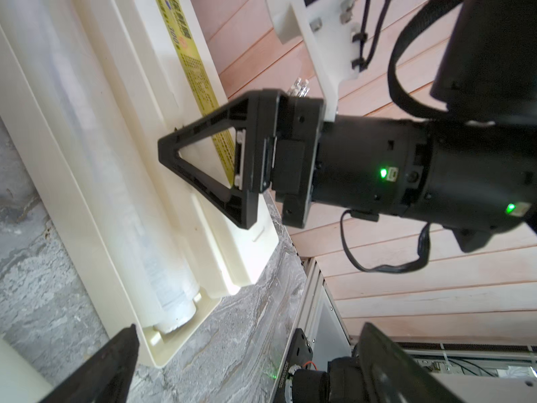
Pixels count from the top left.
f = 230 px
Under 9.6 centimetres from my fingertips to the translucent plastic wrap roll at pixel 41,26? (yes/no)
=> no
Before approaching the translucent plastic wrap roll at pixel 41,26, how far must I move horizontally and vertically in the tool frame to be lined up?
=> 13.2 centimetres to the left, 11.9 centimetres up
